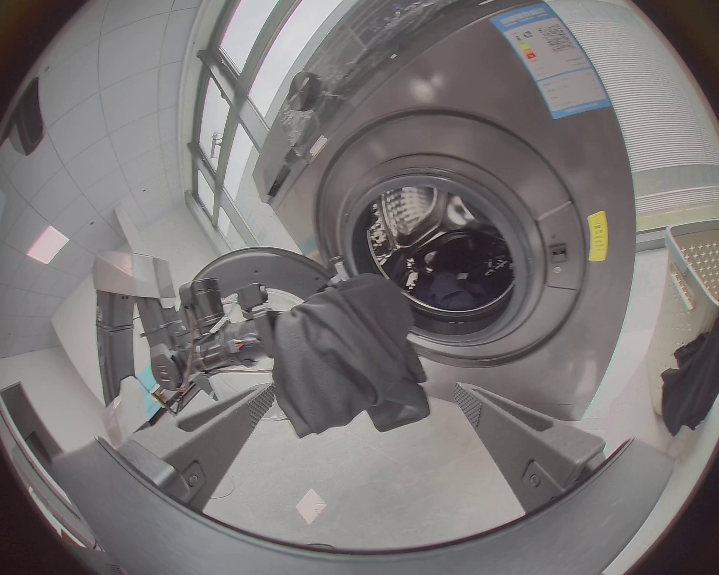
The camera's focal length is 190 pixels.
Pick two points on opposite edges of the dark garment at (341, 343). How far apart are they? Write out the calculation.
Actual size ~ 13.9 cm
Edges: (330, 287), (356, 415)
Size in the image = sqrt((356 - 330)**2 + (415 - 287)**2) = 131 px
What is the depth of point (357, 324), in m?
0.198
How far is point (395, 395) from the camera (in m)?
0.203
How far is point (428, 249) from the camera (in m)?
0.606
